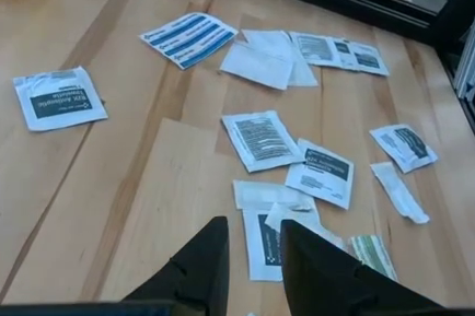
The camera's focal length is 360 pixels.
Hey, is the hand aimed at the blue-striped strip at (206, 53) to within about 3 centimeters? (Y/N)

N.

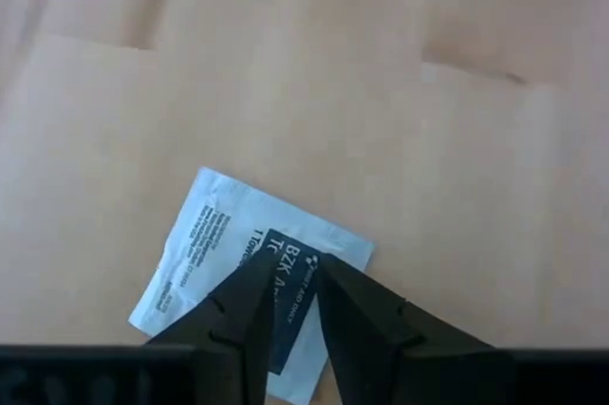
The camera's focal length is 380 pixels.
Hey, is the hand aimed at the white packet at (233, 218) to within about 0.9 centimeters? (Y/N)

N.

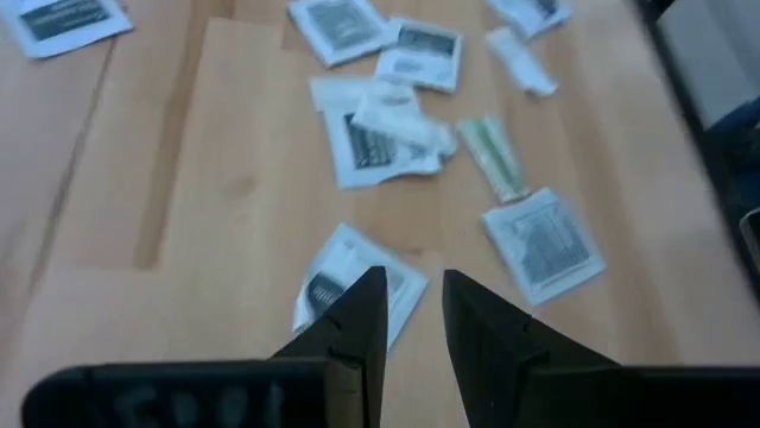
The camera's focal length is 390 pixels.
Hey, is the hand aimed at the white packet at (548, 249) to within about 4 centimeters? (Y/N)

N.

